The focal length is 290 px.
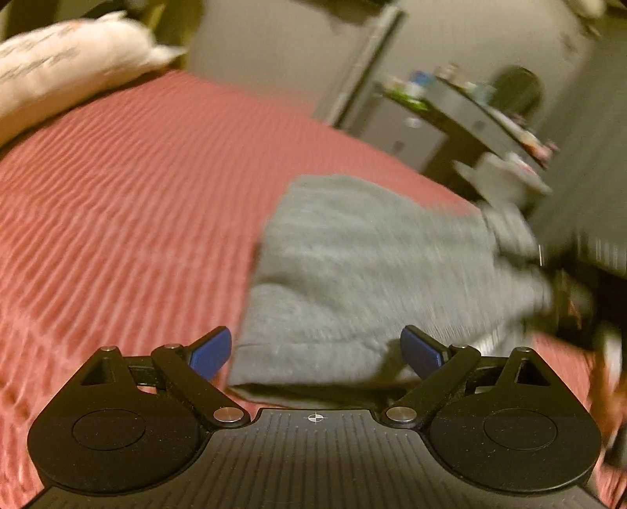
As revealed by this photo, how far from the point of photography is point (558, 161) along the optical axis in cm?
145.5

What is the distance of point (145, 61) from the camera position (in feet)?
1.23

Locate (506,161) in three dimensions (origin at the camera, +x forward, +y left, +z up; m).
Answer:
(1.341, -1.069, 0.565)

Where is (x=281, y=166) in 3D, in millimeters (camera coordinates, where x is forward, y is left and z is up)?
(410, 50, 137)

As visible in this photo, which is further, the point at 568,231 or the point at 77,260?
the point at 568,231

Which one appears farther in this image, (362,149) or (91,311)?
(362,149)

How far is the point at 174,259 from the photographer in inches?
10.07

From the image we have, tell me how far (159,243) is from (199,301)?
7.5 cm

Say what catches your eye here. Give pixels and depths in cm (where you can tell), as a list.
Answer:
- red ribbed bedspread (129, 204): 26.6 cm
- cluttered table (478, 114): 137.8 cm
- white pillow (59, 67)

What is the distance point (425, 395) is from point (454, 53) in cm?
217.7

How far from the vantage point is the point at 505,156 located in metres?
1.52

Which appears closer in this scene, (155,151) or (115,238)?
(115,238)

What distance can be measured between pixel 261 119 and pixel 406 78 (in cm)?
162.8

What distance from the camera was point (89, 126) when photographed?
295 millimetres

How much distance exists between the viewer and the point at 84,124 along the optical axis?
0.955ft

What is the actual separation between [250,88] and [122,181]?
6.107 ft

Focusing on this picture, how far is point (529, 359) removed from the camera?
0.08m

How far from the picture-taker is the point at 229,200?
324 millimetres
